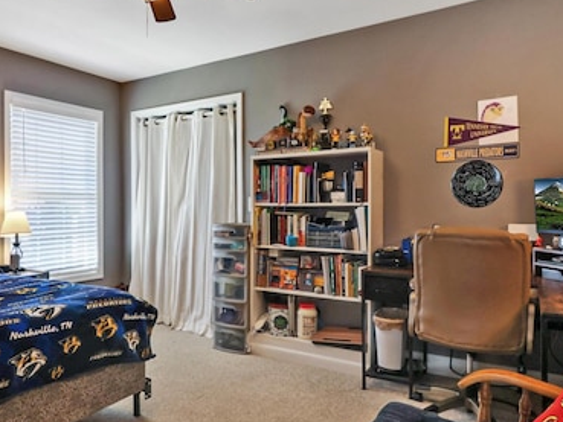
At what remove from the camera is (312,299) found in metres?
3.90

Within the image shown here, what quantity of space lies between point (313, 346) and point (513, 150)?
197cm

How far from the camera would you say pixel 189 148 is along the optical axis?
447 centimetres

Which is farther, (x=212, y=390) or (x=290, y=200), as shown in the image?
(x=290, y=200)

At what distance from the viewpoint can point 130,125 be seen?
194 inches

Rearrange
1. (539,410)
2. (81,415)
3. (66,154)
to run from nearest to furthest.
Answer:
(81,415) < (539,410) < (66,154)

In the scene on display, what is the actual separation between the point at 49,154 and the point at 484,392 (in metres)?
4.05

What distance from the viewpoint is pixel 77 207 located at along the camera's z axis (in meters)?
4.52

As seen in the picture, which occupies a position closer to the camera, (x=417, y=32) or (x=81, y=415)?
(x=81, y=415)

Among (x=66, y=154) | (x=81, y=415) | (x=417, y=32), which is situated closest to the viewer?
(x=81, y=415)

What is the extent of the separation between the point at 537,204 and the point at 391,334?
4.01 ft

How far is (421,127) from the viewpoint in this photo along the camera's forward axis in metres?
3.46

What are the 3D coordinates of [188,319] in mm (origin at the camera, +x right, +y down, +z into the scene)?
(-920, 1054, 4450)

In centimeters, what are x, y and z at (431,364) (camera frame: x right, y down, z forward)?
(104, 108, 338)

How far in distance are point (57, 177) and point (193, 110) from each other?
1476 millimetres

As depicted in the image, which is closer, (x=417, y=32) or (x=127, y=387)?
(x=127, y=387)

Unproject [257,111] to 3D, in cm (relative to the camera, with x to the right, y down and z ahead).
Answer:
(-23, -89, 414)

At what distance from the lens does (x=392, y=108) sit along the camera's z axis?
3.57m

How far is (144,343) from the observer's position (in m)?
2.59

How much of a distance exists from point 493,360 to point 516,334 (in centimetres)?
89

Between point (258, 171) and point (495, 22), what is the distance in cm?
198

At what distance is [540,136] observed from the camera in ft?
10.1

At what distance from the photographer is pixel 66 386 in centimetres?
215
